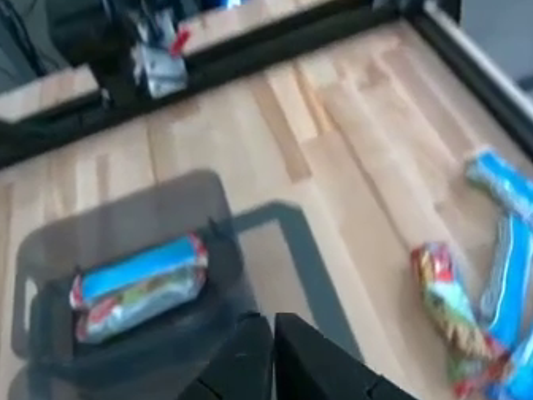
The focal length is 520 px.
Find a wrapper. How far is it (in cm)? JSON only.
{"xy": [476, 364], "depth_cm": 35.7}
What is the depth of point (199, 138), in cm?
61.4
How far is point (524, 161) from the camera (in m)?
0.469
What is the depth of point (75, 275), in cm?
51.9
